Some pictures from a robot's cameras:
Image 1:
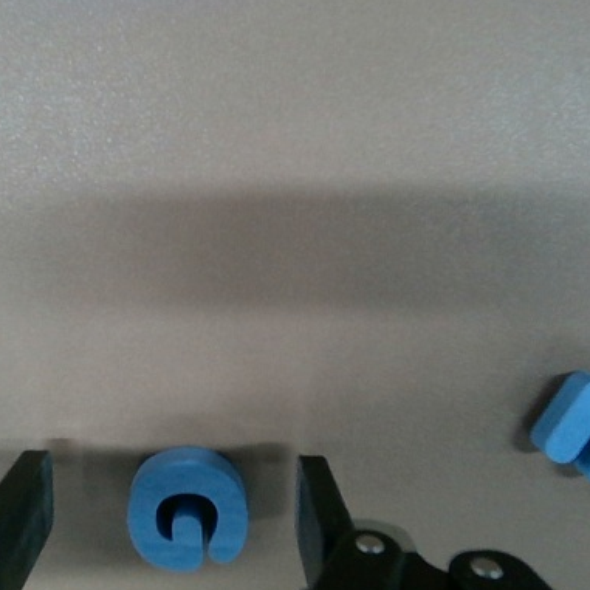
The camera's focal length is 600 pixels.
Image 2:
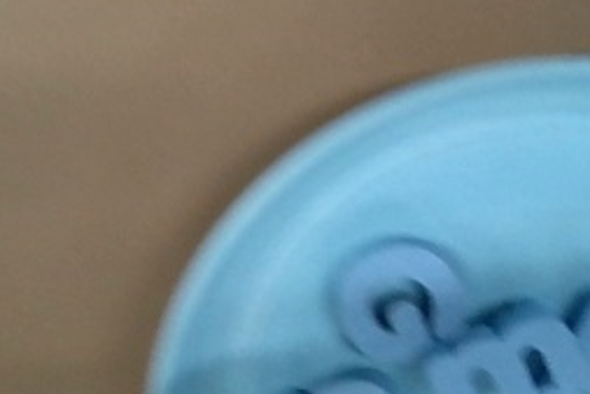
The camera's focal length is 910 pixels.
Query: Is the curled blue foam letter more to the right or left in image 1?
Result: left
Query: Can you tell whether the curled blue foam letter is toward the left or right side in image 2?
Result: right
